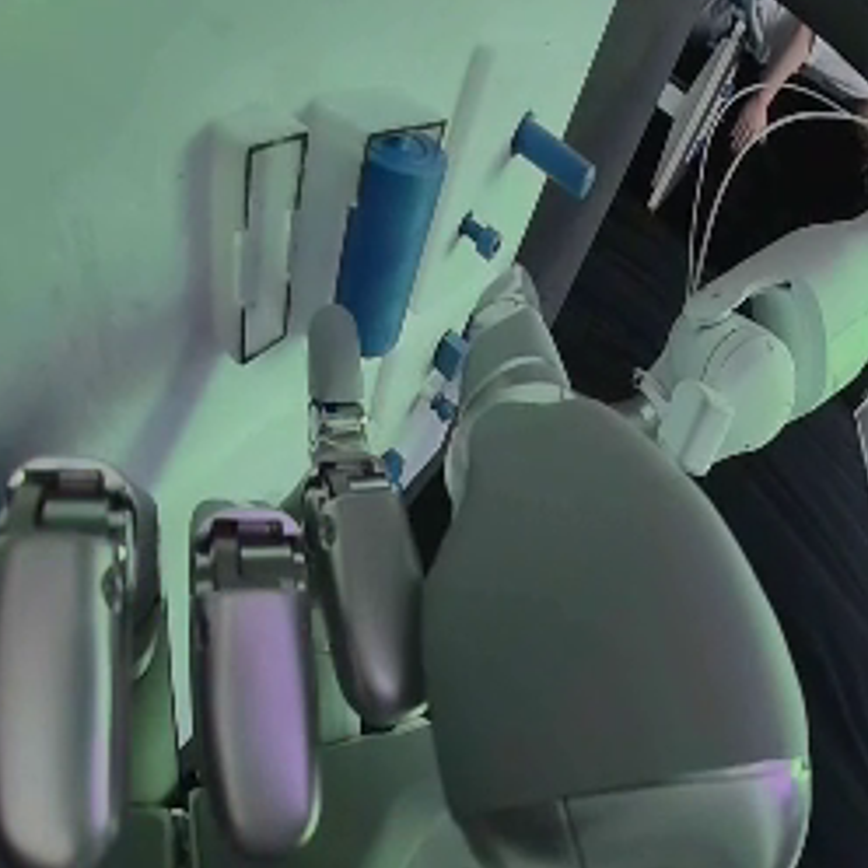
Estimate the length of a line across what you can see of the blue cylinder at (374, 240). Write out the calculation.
Actual span ≈ 2.2 cm
Edges: (348, 234), (420, 252)
Span in the image = √((420 − 348)² + (252 − 234)²) = 74 px
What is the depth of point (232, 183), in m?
0.10
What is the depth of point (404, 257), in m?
0.14
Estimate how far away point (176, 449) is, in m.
0.14
